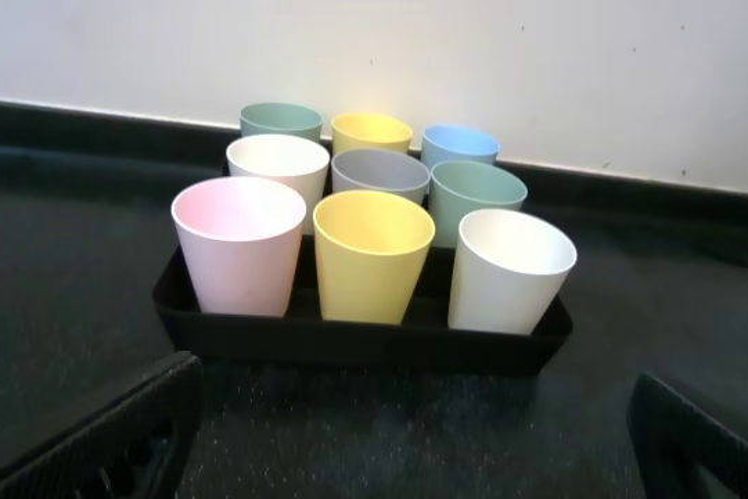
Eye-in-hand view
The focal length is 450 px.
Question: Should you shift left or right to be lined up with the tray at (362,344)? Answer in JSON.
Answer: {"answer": "left"}

